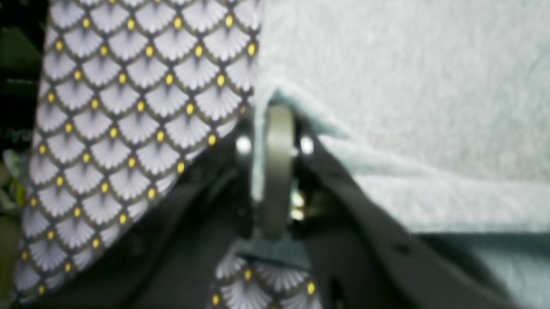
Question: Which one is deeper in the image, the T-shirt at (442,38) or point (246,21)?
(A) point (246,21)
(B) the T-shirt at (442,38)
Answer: A

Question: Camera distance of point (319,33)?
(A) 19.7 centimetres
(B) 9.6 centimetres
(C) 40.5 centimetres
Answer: A

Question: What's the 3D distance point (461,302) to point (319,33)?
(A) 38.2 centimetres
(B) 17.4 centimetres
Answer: B

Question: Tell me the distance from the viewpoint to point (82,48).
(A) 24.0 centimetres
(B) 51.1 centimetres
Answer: A

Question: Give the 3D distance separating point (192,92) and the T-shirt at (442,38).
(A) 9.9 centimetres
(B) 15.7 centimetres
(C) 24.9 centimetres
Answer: B

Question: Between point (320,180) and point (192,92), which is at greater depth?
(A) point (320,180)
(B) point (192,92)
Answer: B

